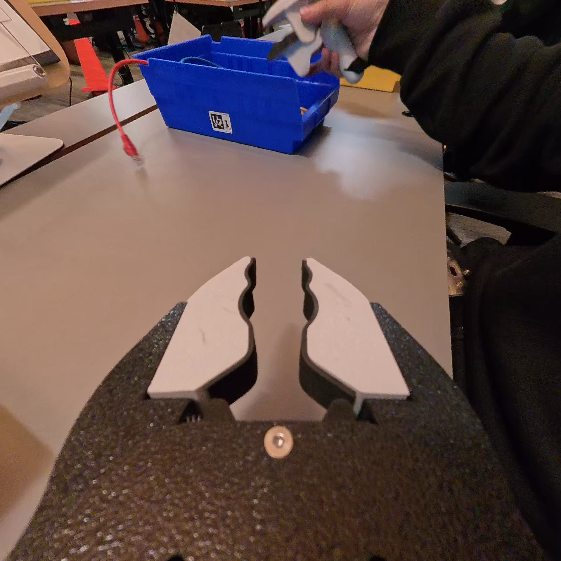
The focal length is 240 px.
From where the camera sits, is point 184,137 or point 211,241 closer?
point 211,241

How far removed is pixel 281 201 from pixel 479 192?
1.101 feet

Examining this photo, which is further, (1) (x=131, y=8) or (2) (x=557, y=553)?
(1) (x=131, y=8)

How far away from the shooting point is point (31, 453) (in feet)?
0.499

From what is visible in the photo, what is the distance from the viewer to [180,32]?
100.18 inches

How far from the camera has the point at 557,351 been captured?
0.179 m

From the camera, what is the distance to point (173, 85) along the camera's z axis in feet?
1.245

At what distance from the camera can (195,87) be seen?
36.6cm

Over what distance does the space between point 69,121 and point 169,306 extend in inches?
20.59

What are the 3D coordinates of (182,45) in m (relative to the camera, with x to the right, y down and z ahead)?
(-0.183, -0.438, 0.439)

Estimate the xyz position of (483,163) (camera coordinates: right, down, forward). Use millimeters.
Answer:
(269, -156, 312)

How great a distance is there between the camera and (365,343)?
7.6cm

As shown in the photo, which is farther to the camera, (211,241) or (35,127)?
(35,127)

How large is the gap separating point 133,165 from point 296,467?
0.456 metres

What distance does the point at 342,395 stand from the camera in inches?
2.56

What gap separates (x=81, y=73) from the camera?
3126 mm

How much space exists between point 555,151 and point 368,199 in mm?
202

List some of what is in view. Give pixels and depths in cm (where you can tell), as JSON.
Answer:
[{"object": "grey table", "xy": [212, 218], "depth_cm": 29.7}, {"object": "blue bin", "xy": [242, 94], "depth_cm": 34.2}, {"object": "red cord", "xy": [111, 98]}]
